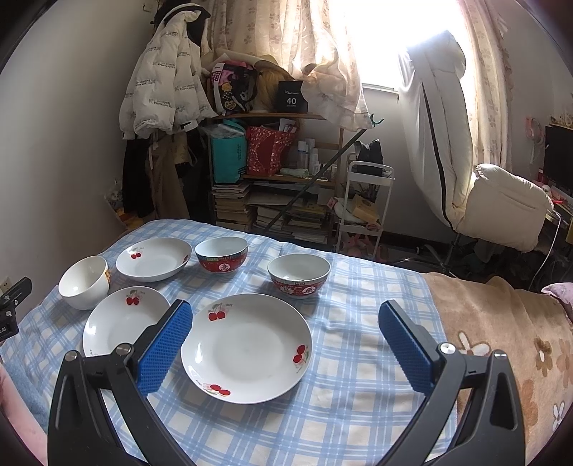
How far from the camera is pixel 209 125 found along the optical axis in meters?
0.98

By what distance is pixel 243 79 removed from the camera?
2.872 ft

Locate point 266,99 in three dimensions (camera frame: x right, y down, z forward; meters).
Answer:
(-0.097, -0.689, 0.942)

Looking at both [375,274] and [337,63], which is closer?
[375,274]

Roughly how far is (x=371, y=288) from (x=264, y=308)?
0.22 m

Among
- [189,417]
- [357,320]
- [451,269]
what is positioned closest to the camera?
[189,417]

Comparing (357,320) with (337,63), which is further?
(337,63)

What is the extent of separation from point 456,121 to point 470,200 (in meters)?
0.25

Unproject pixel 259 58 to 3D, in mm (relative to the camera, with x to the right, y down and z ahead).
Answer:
(-134, -898, 831)

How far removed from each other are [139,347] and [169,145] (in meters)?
1.24

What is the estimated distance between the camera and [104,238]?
1032 millimetres

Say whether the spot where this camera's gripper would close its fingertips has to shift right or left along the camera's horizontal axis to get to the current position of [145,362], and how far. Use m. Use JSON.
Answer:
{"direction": "left", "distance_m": 0.052}

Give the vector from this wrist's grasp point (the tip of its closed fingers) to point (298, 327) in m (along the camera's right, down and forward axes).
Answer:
(0.017, 0.098, 0.184)

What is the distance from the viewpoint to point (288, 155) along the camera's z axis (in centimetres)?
111.6

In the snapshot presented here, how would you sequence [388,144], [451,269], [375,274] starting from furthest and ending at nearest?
[388,144]
[451,269]
[375,274]

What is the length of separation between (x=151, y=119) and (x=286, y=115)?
611 millimetres

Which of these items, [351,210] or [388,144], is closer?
[351,210]

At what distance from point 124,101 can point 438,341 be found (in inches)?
54.03

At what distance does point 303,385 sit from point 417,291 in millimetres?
319

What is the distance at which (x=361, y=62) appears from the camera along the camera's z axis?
0.90 meters

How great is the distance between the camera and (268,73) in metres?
0.87

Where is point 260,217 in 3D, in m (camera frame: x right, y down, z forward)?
(-0.138, -0.113, 1.214)

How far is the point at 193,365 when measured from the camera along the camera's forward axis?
9.84 inches

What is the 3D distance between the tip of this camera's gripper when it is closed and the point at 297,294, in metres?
0.24

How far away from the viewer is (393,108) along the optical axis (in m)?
0.96

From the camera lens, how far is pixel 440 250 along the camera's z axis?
1.27m

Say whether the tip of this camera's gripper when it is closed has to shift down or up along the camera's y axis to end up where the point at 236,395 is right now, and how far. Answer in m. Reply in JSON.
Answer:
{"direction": "down", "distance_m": 0.161}
